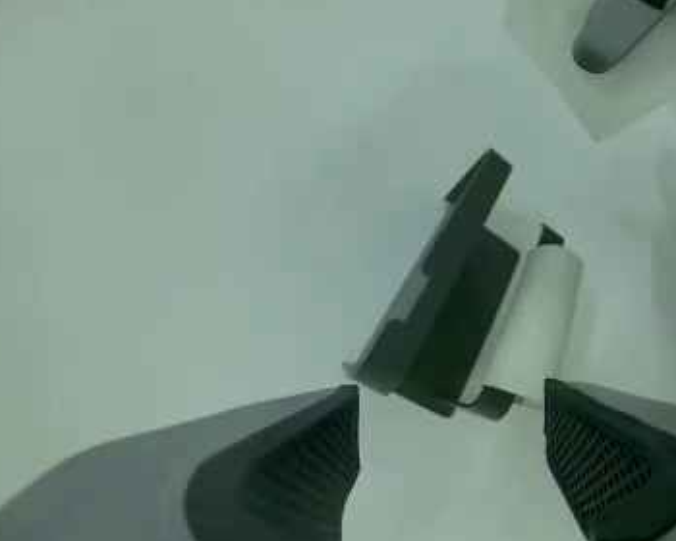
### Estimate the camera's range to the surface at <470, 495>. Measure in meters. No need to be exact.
0.19

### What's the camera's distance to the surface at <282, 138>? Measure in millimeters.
266

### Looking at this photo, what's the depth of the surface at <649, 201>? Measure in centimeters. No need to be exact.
22

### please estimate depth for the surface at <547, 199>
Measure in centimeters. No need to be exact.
23

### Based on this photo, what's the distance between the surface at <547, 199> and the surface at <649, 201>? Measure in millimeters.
170

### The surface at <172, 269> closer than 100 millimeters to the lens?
no

